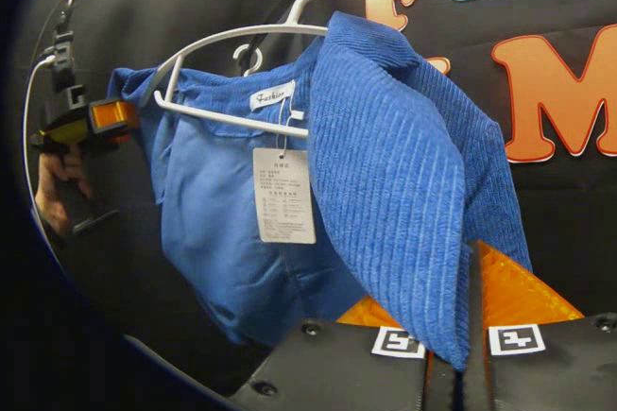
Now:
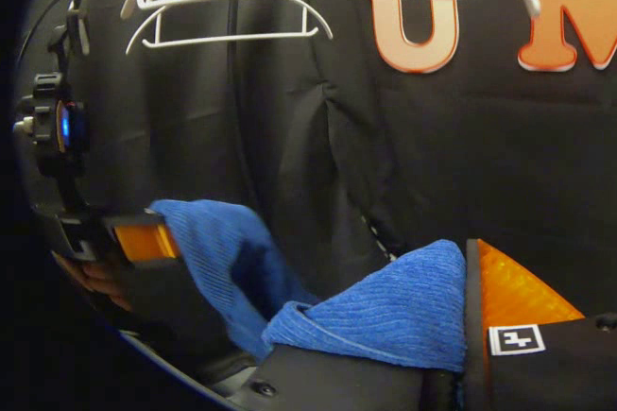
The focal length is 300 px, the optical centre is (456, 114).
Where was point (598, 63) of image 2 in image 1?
[574, 152]
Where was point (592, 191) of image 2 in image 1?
[581, 262]
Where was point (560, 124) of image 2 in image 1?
[545, 207]
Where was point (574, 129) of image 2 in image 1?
[558, 211]
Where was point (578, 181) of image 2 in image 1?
[567, 256]
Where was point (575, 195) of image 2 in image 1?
[565, 267]
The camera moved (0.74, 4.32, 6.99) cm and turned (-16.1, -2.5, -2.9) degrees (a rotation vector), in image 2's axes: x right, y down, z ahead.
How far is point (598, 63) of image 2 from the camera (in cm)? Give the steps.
Same point in image 1: (574, 152)
Lens distortion: too large to triangulate
Depth ≈ 51.7 cm
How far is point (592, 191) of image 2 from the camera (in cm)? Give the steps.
Same point in image 1: (581, 262)
Lens distortion: too large to triangulate
Depth ≈ 56.2 cm
